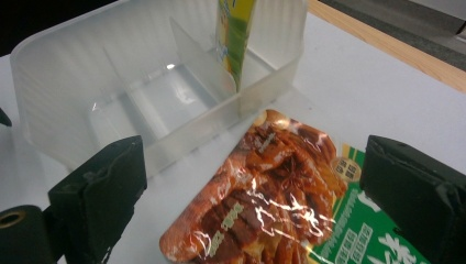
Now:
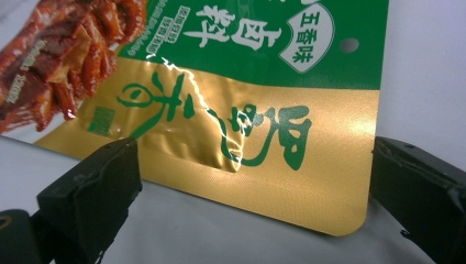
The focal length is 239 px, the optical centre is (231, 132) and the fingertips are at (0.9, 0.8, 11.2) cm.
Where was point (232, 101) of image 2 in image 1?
out of view
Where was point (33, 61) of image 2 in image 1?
[232, 223]
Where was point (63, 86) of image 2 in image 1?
[256, 261]
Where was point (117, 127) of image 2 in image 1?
out of view
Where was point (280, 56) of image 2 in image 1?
out of view
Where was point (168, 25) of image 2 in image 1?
[353, 241]
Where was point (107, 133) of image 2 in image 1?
out of view
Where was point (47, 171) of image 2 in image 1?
out of view
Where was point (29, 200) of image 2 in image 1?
out of view
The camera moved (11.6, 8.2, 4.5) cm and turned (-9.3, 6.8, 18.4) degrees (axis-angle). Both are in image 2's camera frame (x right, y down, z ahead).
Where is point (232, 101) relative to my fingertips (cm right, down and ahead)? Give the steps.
In image 1: out of view, so can't triangulate
Depth ≈ 11.5 cm
Right of the camera = (x − centre x) × depth ÷ focal length = (232 − 231) × 11.5 ÷ 239 = 0.0 cm
Down from the camera = (y − centre y) × depth ÷ focal length = (101 − 132) × 11.5 ÷ 239 = -1.5 cm
Offset = (right, down, depth) − fingertips = (0.0, -1.5, 11.5) − (0.9, 0.8, 11.2) = (-0.9, -2.3, 0.3) cm
If I closed now, would that point be between the fingertips? no
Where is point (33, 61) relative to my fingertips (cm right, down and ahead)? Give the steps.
In image 1: (232, 223)
Lens distortion: small
With the camera's turn undone = (232, 223) rotated by (9.3, -6.8, -18.4) degrees = (226, 181)
Parallax in x = 226 − 33 = 193 px
Pixels from centre = 226 − 231 = -5 px
Depth = (focal length × move right − pixels from centre × move ahead) ÷ parallax = (239 × 11.6 − (-5) × 4.5) ÷ 193 = (2772.4 − (-22.5)) ÷ 193 = 2794.9 ÷ 193 = 14.5 cm
Right of the camera ≈ -12.2 cm
Down from the camera ≈ -4.4 cm
Offset = (right, down, depth) − fingertips = (-12.2, -4.4, 14.5) − (0.9, 0.8, 11.2) = (-13.1, -5.2, 3.3) cm
If I closed now, would that point be between the fingertips? no
